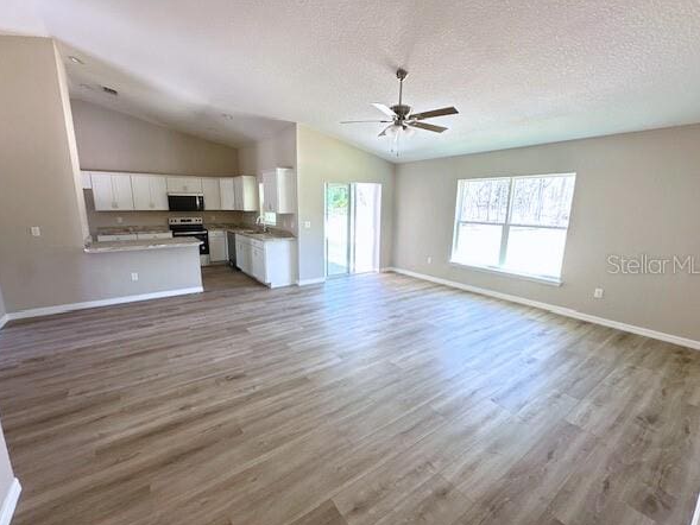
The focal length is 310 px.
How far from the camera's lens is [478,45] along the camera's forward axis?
258 centimetres

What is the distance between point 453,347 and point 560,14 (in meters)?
2.98

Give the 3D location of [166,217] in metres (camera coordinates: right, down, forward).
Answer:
(-4.39, -1.06, 7.17)

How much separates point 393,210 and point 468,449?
18.4 ft

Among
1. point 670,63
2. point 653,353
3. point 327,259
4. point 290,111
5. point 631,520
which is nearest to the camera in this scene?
point 631,520

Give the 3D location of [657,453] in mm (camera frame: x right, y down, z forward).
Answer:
(2032, 1265, 2115)

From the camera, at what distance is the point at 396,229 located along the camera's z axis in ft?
23.4

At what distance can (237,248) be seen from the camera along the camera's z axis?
272 inches

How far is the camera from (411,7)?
2.27 meters

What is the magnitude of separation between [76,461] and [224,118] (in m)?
5.40

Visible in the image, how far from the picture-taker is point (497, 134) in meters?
4.44

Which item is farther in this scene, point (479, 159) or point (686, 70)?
point (479, 159)

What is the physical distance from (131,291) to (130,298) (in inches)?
4.5

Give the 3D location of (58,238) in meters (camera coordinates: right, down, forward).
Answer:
(-4.03, -0.34, 4.08)

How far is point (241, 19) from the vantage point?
2668mm

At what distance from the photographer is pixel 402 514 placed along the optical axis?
163cm

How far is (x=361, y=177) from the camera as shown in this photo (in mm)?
6404

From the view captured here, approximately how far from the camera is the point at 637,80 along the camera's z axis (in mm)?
2756

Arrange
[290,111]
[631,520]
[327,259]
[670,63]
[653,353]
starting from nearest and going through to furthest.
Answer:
1. [631,520]
2. [670,63]
3. [653,353]
4. [290,111]
5. [327,259]

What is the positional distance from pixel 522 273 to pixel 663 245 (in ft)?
5.40

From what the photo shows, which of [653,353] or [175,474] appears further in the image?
[653,353]

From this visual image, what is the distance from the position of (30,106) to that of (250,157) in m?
4.01

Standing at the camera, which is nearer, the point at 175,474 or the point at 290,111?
the point at 175,474
